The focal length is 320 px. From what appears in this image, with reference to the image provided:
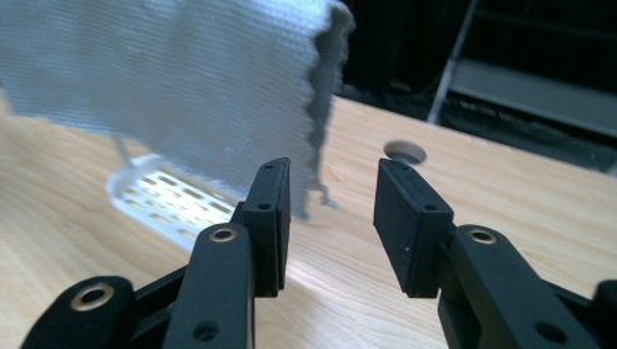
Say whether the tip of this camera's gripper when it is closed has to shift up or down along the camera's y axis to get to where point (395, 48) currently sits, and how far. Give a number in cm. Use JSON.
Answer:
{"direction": "up", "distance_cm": 57.5}

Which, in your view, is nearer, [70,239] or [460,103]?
[70,239]

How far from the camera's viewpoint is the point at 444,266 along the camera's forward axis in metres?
0.072

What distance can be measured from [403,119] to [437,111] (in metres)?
1.229

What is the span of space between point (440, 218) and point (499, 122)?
6.521ft

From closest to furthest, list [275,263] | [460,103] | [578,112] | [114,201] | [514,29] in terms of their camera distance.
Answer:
[275,263] → [114,201] → [578,112] → [514,29] → [460,103]

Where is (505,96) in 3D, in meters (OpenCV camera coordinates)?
(0.872, -0.342, 1.385)

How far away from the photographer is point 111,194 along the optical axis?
263 millimetres

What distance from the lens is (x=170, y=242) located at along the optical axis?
254 mm

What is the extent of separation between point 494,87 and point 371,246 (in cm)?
143.8

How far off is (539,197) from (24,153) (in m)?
0.540

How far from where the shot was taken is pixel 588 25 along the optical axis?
1.315m

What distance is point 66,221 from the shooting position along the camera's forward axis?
0.265m

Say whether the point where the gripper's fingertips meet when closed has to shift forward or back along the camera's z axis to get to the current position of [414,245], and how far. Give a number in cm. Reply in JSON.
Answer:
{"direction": "back", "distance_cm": 3.7}

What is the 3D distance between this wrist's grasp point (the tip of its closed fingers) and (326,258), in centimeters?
15.0

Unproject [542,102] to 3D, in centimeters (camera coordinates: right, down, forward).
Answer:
(98.5, -30.2, 132.0)

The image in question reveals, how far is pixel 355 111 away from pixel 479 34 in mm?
1469

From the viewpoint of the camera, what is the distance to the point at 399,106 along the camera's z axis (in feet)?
6.009

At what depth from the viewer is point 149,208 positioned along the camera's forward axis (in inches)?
10.43

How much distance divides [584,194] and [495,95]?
1.267 m

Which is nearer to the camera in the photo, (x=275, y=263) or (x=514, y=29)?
(x=275, y=263)

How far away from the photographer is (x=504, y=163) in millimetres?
362

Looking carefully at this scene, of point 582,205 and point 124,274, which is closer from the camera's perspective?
point 124,274

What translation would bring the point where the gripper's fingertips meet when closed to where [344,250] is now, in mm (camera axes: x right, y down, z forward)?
(20, 55, 144)

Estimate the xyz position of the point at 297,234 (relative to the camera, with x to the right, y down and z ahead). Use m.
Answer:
(-0.009, 0.051, 0.267)

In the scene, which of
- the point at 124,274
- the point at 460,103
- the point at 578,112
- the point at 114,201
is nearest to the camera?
the point at 124,274

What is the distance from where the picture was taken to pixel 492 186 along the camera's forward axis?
1.079 feet
